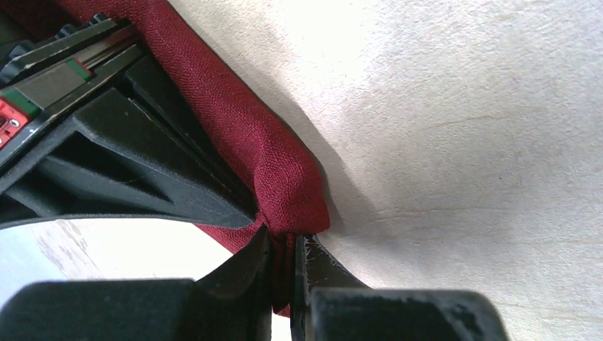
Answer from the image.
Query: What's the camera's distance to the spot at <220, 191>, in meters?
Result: about 0.127 m
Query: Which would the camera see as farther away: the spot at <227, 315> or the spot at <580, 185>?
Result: the spot at <580, 185>
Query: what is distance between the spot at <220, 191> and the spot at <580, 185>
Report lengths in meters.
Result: about 0.122 m
